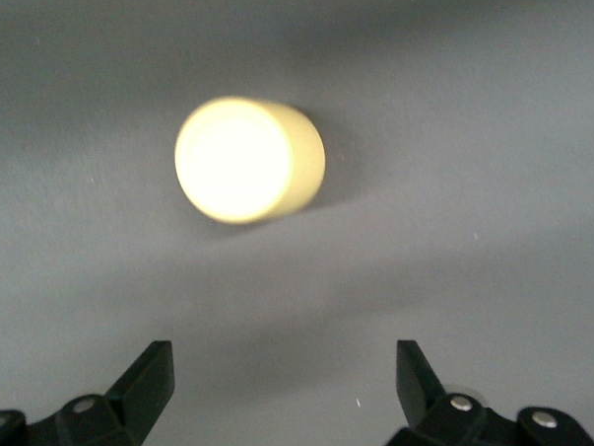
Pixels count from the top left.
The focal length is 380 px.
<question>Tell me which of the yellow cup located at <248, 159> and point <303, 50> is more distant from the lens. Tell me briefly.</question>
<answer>Point <303, 50> is further away.</answer>
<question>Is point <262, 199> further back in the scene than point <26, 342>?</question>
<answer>no</answer>
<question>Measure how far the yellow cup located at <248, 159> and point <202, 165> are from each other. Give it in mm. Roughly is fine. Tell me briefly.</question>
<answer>Estimated: 22 millimetres.</answer>
